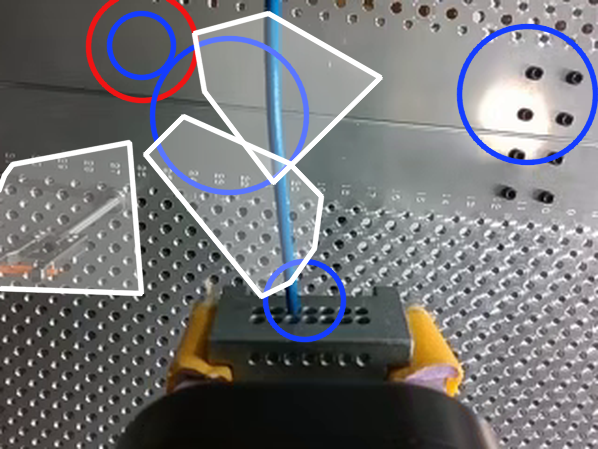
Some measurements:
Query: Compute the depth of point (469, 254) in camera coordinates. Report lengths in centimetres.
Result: 45.8 cm.
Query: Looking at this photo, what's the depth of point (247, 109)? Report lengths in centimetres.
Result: 42.8 cm.
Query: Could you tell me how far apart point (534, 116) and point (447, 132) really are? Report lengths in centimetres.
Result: 6.6 cm.
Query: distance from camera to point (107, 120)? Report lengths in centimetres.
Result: 42.8 cm.
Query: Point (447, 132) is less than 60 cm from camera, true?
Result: Yes.
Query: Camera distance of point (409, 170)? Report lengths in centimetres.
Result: 43.9 cm.
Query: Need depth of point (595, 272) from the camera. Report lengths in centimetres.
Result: 46.2 cm.
